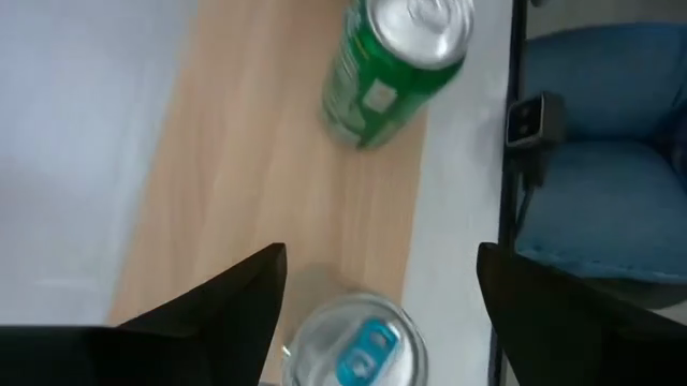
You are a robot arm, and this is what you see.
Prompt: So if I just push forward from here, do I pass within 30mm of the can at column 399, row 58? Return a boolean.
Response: False

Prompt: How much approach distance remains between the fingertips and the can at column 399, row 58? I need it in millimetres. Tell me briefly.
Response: Looks like 68mm.

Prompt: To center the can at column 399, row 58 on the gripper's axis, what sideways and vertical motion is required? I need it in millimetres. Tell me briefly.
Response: It's 13mm to the right and 61mm up.

